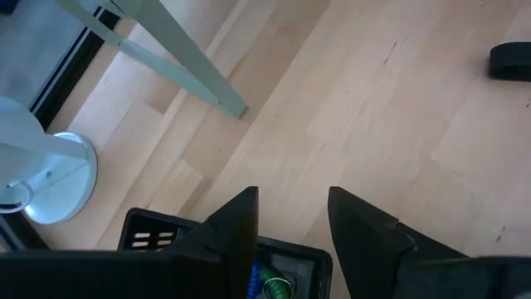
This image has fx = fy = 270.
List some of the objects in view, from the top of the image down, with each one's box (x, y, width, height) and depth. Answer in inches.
- pale green wooden stool: [56, 0, 190, 118]; 7.0 in
- black cylindrical object: [489, 42, 42, 39]; 7.2 in
- white round base stand: [24, 132, 73, 92]; 11.3 in
- black plastic basket: [118, 208, 215, 91]; 8.1 in

